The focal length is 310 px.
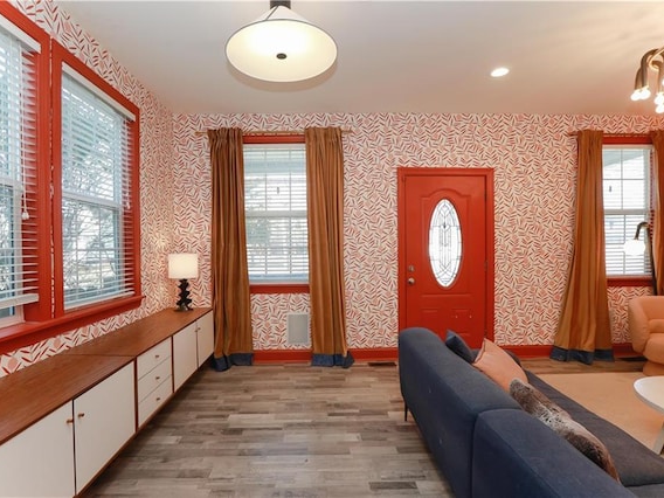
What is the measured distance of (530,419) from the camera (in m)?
1.10

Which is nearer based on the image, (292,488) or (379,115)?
(292,488)

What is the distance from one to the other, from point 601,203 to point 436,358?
3.34m

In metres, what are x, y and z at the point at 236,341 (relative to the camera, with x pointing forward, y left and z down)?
(3.45, 1.07, 1.04)

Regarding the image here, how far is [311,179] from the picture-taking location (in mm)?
3450

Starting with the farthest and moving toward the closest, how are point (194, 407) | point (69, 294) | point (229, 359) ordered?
1. point (229, 359)
2. point (194, 407)
3. point (69, 294)

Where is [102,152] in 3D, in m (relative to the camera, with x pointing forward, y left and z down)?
(2.37, 1.79, -0.75)

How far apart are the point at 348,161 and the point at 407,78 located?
3.42ft

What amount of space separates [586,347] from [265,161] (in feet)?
13.8

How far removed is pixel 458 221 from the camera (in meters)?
3.71

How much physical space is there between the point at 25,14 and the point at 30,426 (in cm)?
213

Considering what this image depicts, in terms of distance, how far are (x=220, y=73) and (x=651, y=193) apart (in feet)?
16.4

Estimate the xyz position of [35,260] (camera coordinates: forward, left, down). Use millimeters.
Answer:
(1771, 1734, 64)

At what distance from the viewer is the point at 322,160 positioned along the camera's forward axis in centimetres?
346

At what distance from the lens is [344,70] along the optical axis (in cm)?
269

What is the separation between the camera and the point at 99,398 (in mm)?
1555

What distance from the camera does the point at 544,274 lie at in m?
3.74

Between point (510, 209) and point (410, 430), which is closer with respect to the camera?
point (410, 430)

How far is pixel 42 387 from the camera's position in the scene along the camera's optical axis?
1.44 m

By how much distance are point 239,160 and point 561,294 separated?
4.06 meters

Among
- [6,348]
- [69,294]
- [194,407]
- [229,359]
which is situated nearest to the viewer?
[6,348]

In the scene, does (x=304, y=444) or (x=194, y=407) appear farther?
(x=194, y=407)

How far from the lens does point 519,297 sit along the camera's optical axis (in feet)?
12.3
